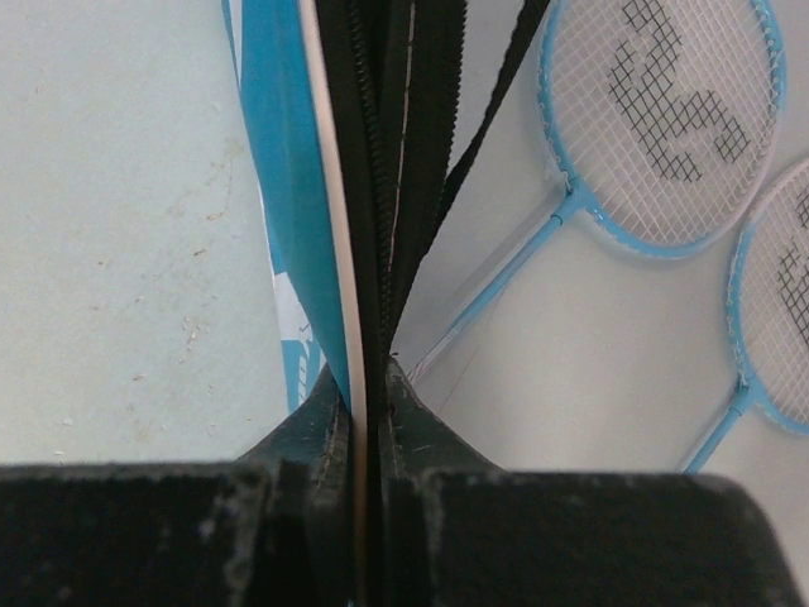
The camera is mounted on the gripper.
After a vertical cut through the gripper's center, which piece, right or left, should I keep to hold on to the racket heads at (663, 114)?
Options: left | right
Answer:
right
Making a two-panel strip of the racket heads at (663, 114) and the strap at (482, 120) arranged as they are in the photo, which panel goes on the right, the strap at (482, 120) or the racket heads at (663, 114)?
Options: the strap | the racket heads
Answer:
the racket heads
